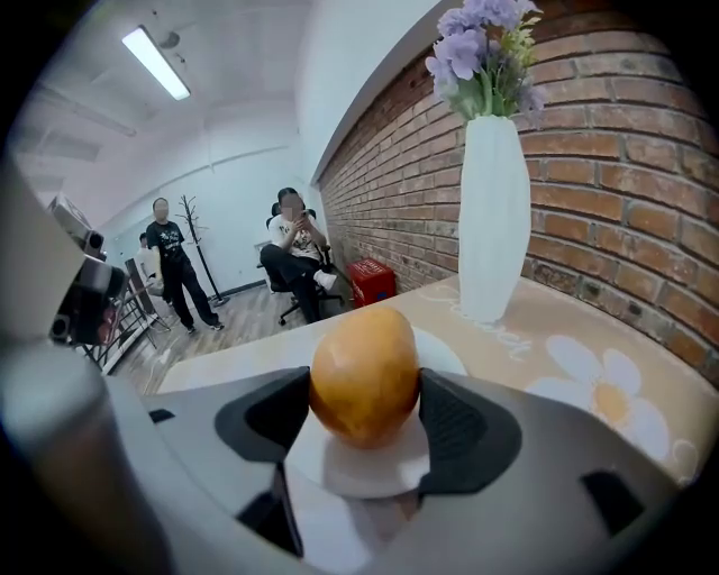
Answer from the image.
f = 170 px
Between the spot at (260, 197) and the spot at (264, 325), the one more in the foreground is the spot at (264, 325).
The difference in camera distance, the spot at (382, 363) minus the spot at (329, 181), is -1.73 meters.
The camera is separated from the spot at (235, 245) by 2.25 meters.
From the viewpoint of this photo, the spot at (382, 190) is 0.86 meters away.
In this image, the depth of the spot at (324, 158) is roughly 1.36 meters.
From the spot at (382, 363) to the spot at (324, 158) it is 1.81 meters.
